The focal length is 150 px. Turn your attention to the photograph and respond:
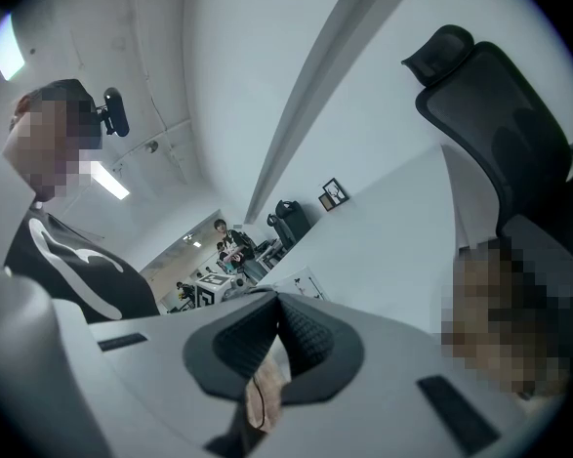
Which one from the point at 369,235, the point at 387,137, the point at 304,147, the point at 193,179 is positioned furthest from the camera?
the point at 193,179

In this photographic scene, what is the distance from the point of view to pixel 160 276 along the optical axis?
340.9cm

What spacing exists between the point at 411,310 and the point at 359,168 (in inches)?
34.99

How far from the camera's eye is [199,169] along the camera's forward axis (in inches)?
112.14

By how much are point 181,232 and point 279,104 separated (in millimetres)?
3076

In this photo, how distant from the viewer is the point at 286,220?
166.3 cm

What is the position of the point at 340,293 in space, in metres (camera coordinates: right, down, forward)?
(0.124, 0.150, 0.318)

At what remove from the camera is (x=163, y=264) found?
349.3 centimetres

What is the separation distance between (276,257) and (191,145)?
8.091 ft

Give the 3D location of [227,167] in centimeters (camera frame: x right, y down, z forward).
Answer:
(-79.4, -83.0, 182.8)

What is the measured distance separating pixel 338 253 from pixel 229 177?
1.987 m

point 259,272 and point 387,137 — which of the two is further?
point 259,272

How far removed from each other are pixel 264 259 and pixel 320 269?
1.994m

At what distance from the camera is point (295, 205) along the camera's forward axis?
4.528 feet

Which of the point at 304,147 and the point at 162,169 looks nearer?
the point at 304,147

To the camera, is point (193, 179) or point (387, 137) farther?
point (193, 179)

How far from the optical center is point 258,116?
0.913m

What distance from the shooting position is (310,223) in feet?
5.300

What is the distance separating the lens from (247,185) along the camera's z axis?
1768 mm

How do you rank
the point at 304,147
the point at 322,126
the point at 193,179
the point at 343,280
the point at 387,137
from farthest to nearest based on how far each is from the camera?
the point at 193,179
the point at 304,147
the point at 322,126
the point at 387,137
the point at 343,280

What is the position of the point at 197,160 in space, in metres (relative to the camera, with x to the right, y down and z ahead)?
(-1.824, -1.390, 2.584)

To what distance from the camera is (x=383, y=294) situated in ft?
0.733

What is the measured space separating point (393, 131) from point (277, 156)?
0.945 meters
